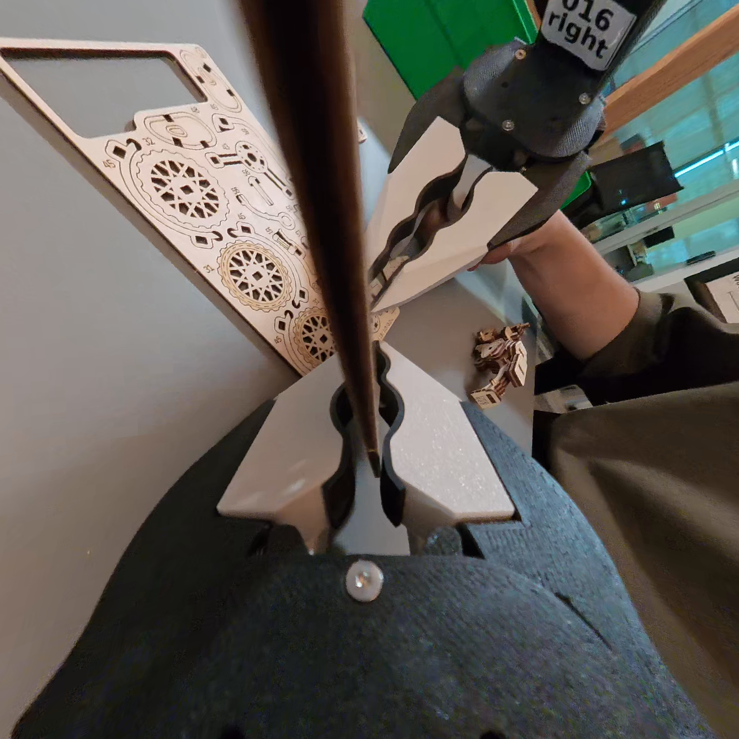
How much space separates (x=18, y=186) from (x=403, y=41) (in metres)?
0.353

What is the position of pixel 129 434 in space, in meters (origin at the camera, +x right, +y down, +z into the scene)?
(-0.073, 0.020, 0.094)

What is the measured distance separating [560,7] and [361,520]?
0.251m

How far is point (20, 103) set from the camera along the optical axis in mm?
97

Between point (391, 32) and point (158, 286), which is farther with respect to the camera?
point (391, 32)

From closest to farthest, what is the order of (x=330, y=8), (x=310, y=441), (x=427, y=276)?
(x=330, y=8)
(x=310, y=441)
(x=427, y=276)

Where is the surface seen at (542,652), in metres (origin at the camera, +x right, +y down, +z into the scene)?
(0.024, 0.039, 0.043)

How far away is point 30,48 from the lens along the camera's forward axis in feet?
0.330

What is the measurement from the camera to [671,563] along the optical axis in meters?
0.195

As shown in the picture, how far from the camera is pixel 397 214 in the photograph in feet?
0.497

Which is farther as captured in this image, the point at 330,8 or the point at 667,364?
the point at 667,364

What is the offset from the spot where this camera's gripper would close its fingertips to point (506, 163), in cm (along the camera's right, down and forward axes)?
(7.3, -9.6, 1.3)

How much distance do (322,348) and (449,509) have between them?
0.105 m

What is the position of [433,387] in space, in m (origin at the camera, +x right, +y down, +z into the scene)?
(0.021, 0.006, 0.101)

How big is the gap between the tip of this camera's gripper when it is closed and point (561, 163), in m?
0.131

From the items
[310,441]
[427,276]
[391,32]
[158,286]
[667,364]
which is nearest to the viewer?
[310,441]

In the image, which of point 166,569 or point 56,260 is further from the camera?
point 56,260

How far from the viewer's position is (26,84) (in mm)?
97

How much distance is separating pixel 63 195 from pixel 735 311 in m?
0.934

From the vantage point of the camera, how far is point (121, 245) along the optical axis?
106 mm

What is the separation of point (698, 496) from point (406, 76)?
43.8 centimetres

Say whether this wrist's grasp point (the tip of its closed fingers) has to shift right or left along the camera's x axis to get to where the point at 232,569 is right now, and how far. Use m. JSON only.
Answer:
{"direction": "left", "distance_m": 0.023}

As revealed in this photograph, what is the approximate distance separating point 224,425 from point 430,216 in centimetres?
19.5

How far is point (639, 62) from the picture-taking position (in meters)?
3.865

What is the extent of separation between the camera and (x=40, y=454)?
8.0 centimetres

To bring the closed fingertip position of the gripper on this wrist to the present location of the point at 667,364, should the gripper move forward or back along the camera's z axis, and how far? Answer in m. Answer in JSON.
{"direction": "forward", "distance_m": 0.162}

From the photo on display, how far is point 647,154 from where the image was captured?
182.6cm
